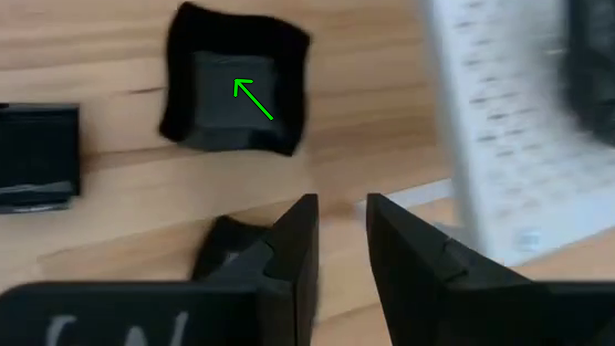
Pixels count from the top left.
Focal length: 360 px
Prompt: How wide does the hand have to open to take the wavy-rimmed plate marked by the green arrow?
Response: 0.096m.

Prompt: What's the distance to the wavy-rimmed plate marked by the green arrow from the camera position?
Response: 0.253m.

